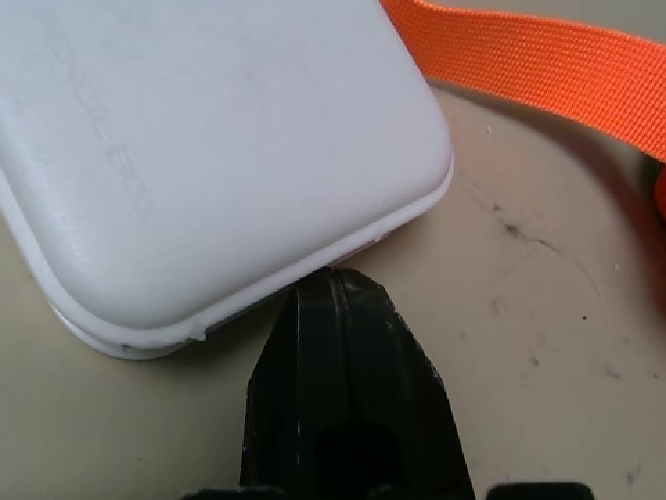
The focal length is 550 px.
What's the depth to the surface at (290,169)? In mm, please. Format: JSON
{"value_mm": 99}
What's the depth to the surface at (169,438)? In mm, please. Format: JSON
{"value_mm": 104}
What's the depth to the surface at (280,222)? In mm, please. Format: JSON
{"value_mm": 95}
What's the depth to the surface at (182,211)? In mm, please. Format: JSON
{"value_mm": 88}
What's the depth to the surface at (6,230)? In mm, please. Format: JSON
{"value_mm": 103}
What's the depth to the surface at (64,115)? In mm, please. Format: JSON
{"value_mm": 85}
